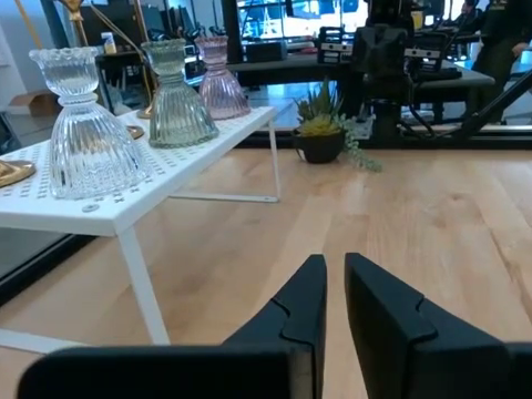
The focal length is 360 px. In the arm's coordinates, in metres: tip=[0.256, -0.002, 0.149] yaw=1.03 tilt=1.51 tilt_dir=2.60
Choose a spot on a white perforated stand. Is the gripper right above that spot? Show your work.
White perforated stand: at (20, 206)
Where the gripper would land: below the picture
Gap right in the picture: about -0.192 m
Gap up in the picture: about 0.119 m
Picture right, in the arm's axes = (cos(yaw), sin(yaw)) = (cos(1.03), sin(1.03)) = (0.515, 0.857)
Picture up, in the arm's axes = (-sin(yaw), cos(yaw)) = (-0.857, 0.515)
Move = gap right * picture right + gap up * picture up = -0.192 * (0.515, 0.857) + 0.119 * (-0.857, 0.515) = (-0.201, -0.103) m
Goal = tip + move = (0.256, -0.002) + (-0.201, -0.103) = (0.055, -0.105) m
Length of the move = sqrt((-0.201)^2 + (-0.103)^2) = 0.226 m
Lined up (within 0.02 m)? 0.226 >= 0.02, so no
